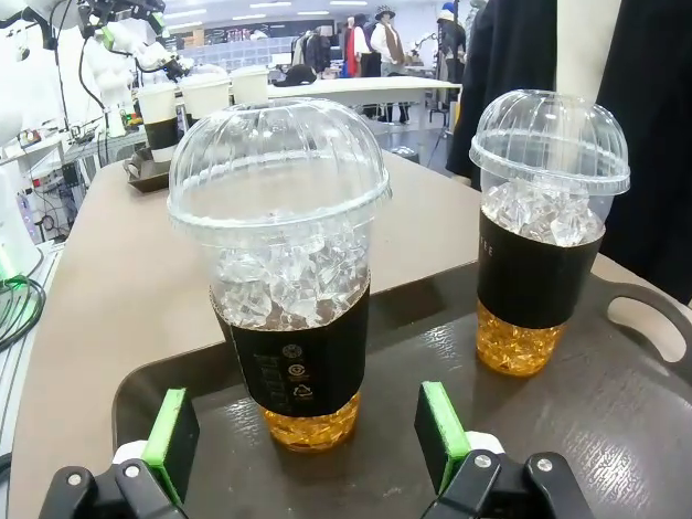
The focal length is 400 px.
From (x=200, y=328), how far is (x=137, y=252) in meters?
0.197

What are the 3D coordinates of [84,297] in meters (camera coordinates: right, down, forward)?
(-0.279, 0.039, 0.361)

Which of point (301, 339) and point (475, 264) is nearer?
point (301, 339)

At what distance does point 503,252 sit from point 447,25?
4724 millimetres

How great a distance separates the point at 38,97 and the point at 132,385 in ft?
8.273

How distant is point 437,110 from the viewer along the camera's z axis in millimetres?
4798

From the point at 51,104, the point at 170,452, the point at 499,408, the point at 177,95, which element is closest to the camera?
the point at 170,452

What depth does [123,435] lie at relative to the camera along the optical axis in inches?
7.47

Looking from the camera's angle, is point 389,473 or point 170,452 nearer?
point 170,452

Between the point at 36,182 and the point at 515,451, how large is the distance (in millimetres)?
2806

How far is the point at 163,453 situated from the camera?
0.282 feet

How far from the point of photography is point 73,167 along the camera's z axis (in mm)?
1987

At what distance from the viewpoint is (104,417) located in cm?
22.9

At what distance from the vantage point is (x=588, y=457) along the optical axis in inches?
7.36

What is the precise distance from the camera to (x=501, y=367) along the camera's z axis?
0.828ft

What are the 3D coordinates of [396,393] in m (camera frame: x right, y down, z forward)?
(0.033, 0.086, 0.247)

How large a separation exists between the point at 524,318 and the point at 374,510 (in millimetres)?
137

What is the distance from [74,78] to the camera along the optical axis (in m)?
1.990

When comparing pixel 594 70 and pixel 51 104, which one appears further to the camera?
pixel 51 104

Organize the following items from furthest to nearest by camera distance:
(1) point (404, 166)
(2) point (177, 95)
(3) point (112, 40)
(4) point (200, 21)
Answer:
(4) point (200, 21) > (2) point (177, 95) > (1) point (404, 166) > (3) point (112, 40)

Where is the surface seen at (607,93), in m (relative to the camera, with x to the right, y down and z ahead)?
(0.314, -0.203, 0.379)

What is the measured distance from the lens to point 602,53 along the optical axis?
0.366 meters
